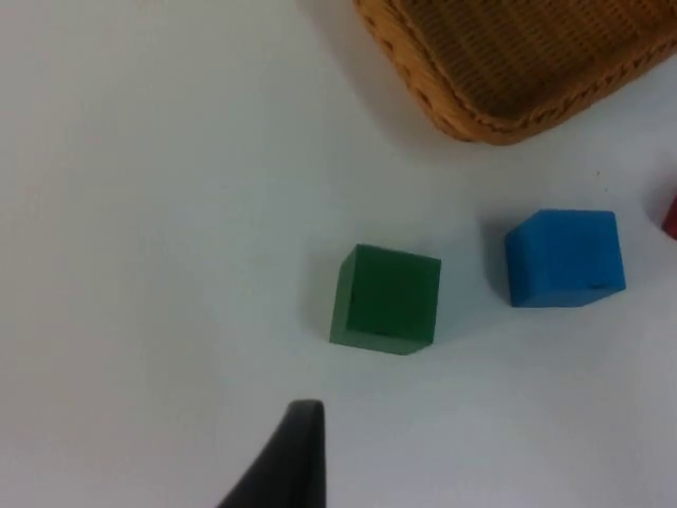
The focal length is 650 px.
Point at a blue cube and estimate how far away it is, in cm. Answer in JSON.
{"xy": [563, 257], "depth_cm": 38.1}
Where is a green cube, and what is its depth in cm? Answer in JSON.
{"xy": [385, 297], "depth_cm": 35.2}
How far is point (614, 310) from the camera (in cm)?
43.3
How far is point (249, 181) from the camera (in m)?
0.408
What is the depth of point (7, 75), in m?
0.396
